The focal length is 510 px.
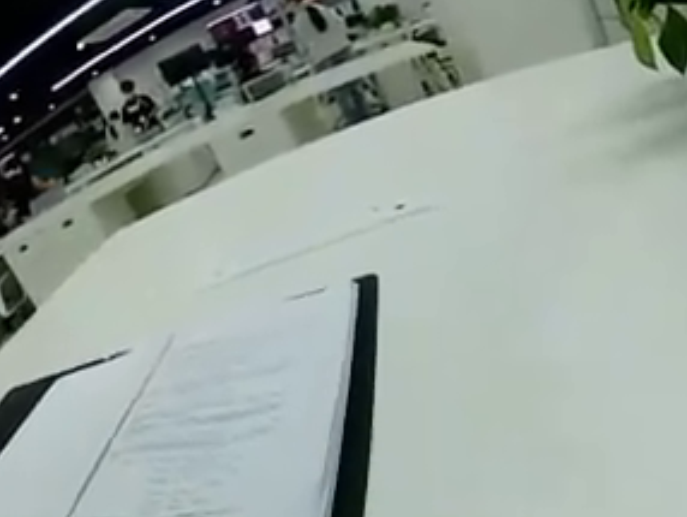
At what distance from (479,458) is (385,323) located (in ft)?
0.494

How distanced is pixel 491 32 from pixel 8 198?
458.3 centimetres

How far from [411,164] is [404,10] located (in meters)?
6.415

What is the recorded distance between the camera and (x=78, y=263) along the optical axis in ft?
8.390

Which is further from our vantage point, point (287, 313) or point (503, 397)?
point (287, 313)

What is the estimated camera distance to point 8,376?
1.960 ft

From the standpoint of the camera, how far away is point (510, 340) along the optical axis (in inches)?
11.80

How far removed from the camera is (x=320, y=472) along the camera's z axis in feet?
0.804

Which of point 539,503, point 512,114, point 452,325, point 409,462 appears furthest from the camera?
point 512,114

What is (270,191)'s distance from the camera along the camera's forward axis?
0.868 meters

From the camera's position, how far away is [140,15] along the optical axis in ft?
18.070

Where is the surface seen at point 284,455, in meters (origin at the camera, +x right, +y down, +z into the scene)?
(-0.030, 0.109, 0.266)

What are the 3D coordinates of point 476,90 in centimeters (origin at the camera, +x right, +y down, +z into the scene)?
(28.6, -34.4, 98.5)

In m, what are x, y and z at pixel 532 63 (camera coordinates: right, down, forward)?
(1.106, -1.096, 2.588)

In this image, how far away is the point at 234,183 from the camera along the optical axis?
3.518ft

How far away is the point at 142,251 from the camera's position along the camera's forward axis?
0.883 metres

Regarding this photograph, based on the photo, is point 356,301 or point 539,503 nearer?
point 539,503

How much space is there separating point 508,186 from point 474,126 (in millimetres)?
279

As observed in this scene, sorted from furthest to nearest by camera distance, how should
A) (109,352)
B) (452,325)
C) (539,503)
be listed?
(109,352) → (452,325) → (539,503)

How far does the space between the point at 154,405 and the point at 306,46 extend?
4.499 m

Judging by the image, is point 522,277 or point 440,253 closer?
point 522,277

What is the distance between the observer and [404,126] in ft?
3.021

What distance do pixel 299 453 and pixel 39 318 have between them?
749mm
